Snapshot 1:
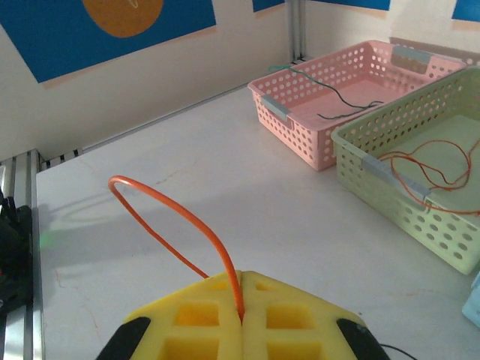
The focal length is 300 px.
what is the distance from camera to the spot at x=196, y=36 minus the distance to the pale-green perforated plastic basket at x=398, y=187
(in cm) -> 39.6 centimetres
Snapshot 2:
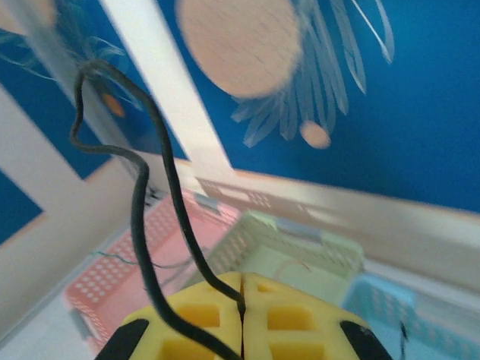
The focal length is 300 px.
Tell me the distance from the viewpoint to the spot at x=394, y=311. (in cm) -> 33.5 centimetres
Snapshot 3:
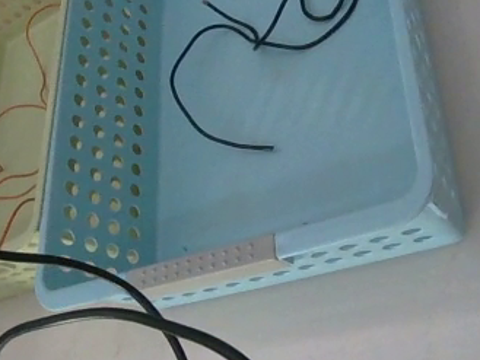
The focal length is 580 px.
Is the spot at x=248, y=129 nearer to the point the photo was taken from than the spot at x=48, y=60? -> yes
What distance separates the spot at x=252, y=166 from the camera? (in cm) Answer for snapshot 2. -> 50.3 centimetres
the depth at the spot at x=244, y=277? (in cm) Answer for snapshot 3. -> 23.6 centimetres
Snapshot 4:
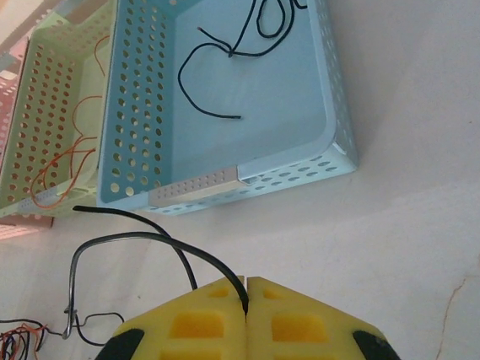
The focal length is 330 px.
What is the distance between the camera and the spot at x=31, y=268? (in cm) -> 47.1 centimetres
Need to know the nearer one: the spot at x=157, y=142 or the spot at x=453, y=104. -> the spot at x=453, y=104
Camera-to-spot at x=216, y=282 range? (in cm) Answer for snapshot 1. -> 8.2 centimetres
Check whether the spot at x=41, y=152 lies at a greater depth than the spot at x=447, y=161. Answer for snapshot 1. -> yes
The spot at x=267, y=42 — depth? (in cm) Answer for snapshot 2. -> 32.7 centimetres
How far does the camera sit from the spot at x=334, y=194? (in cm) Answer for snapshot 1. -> 41.1 centimetres
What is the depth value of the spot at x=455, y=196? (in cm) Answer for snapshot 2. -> 31.2 centimetres
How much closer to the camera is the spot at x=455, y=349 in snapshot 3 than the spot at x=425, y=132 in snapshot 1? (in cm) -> 22.8 centimetres
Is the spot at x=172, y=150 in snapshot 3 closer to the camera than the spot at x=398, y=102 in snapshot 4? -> no
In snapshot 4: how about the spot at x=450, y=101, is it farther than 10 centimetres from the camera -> yes
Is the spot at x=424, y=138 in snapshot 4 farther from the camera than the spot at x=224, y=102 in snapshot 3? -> no
